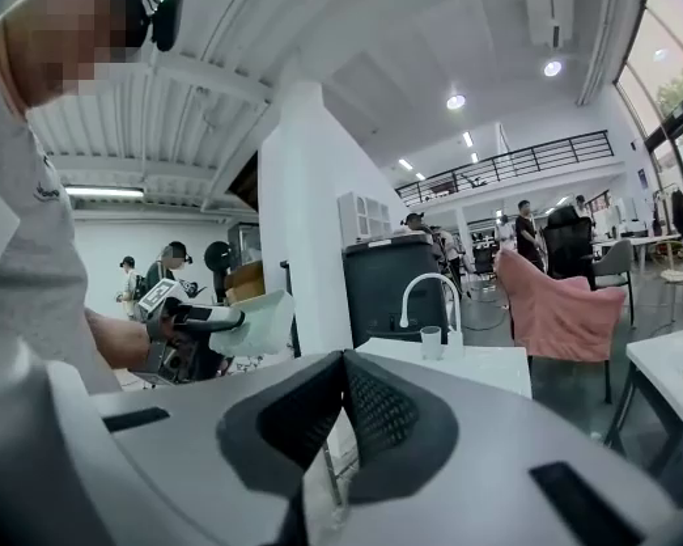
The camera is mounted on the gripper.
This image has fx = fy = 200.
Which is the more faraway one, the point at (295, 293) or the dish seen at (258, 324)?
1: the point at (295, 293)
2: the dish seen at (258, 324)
1: the point at (295, 293)
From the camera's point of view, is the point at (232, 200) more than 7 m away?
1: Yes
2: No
2: No
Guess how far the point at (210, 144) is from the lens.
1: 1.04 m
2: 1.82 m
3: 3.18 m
2: 1.82 m
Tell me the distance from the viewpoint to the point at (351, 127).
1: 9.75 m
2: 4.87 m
2: 4.87 m
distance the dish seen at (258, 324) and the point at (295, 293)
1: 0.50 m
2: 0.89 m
2: 0.89 m
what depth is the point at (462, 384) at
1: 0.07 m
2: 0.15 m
1: 0.07 m
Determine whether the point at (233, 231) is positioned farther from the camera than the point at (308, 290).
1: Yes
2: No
1: Yes
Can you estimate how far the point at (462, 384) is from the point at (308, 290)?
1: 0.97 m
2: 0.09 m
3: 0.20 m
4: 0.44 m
1: 0.97 m
